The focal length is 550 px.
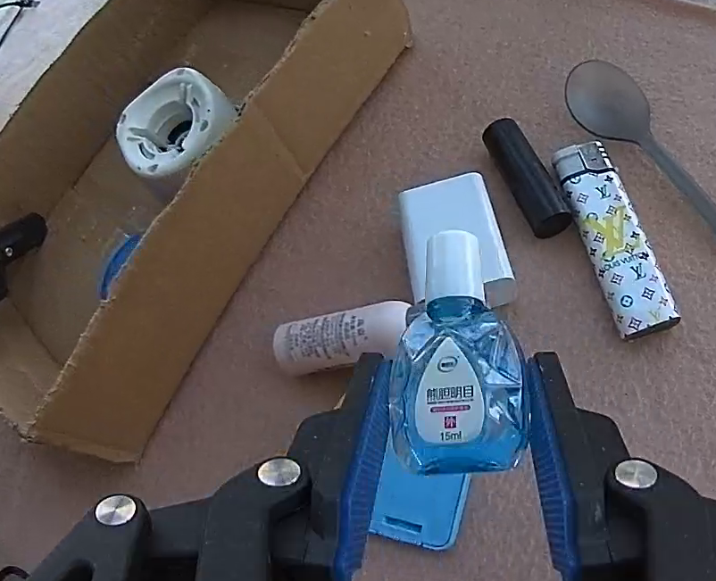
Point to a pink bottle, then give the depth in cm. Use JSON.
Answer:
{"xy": [338, 335], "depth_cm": 19.0}

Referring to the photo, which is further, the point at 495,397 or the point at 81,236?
the point at 81,236

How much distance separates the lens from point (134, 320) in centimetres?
19.1

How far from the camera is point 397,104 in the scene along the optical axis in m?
0.251

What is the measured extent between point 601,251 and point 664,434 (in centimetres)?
7.0

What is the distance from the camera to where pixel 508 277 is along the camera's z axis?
18.1cm

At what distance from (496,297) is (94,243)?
21.5 cm

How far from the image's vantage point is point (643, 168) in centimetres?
19.9

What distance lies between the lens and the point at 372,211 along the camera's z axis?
0.234m

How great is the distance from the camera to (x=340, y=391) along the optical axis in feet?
0.684

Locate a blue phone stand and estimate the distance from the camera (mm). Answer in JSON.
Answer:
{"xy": [423, 504], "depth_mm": 180}

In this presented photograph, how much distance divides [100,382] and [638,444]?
19.1cm

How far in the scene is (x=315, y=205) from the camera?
0.244m

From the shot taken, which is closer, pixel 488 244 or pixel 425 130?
pixel 488 244

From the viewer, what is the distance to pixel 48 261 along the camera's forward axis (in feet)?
0.945

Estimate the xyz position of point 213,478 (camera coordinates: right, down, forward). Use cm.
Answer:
(-6.1, 7.7, 21.2)

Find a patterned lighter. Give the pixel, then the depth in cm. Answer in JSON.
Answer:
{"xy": [620, 254], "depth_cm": 18.1}

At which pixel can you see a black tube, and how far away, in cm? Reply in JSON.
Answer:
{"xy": [526, 178], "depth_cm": 20.1}

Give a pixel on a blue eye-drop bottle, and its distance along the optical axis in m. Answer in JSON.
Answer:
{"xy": [459, 393], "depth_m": 0.107}

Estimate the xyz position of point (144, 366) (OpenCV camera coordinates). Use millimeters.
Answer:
(-85, 31, 205)

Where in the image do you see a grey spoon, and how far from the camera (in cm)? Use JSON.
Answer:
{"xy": [686, 187], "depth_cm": 18.3}

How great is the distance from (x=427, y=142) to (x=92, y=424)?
0.608 ft

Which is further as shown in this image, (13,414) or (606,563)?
(13,414)
